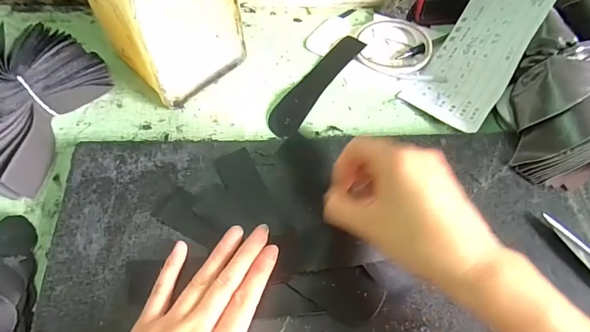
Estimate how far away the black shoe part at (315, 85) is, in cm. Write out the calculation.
Endpoints: (352, 36), (273, 133)
Actual span: about 14.4 cm
Span in pixels = sqrt((352 - 273)^2 + (133 - 36)^2) = 125 px
Focal length: about 370 px
Distance from the camera = focal length * actual span / span in pixels = 370 * 14.4 / 125 = 42.6 cm
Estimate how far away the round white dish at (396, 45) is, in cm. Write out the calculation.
Endpoints: (356, 57), (431, 57)
Actual span: about 9.1 cm
Span in pixels = 431 - 356 = 75 px
Distance from the camera = focal length * actual span / span in pixels = 370 * 9.1 / 75 = 44.9 cm
